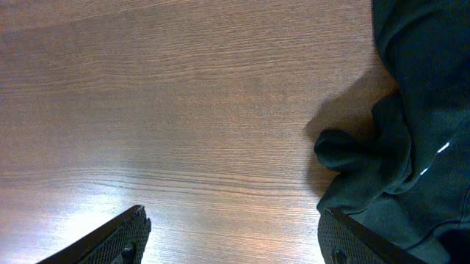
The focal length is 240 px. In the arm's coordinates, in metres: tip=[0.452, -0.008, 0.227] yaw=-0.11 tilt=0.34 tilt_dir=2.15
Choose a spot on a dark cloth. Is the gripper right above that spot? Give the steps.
Dark cloth: pixel (399, 188)
Spot straight below the gripper: (272, 128)
Gap right in the picture ≈ 0.132 m
Gap up in the picture ≈ -0.045 m
Picture right, in the arm's axes = (cos(yaw), sin(yaw)) = (cos(-0.11), sin(-0.11)) = (0.994, -0.110)
Picture up, in the arm's axes = (-sin(yaw), cos(yaw)) = (0.110, 0.994)
Move = gap right * picture right + gap up * picture up = 0.132 * (0.994, -0.110) + (-0.045) * (0.110, 0.994) = (0.126, -0.059) m
Target = tip + move = (0.452, -0.008) + (0.126, -0.059) = (0.578, -0.067) m
Length of the move = sqrt(0.126^2 + (-0.059)^2) = 0.139 m
Lined up (within 0.02 m)? 0.139 >= 0.02, so no
